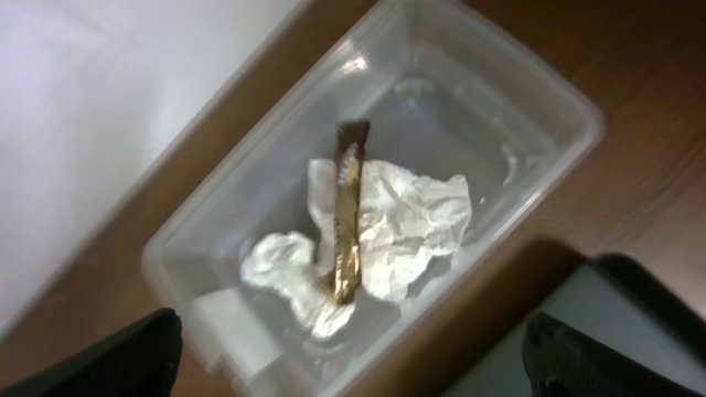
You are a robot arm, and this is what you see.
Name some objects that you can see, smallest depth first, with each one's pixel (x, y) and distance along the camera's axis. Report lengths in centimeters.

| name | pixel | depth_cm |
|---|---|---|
| gold foil wrapper | [341, 285] | 29.5 |
| crumpled white tissue | [407, 220] | 33.8 |
| clear plastic container | [445, 92] | 36.6 |

